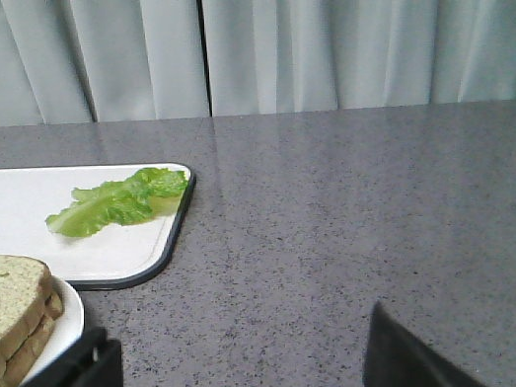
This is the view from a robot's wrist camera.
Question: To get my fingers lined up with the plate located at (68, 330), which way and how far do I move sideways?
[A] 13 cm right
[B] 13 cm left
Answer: B

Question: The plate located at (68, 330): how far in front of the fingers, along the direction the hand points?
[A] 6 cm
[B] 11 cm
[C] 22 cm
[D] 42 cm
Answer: C

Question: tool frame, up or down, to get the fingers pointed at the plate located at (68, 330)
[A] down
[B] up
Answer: A

